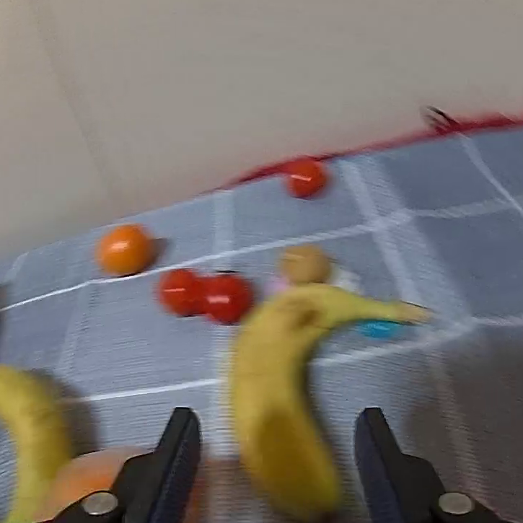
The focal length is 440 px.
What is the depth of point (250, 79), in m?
0.34
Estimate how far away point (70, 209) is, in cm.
40.4
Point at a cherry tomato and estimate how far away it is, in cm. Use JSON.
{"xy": [227, 295], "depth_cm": 24.1}
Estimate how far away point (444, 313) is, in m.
0.22
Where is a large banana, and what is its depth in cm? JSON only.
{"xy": [287, 458], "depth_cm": 15.9}
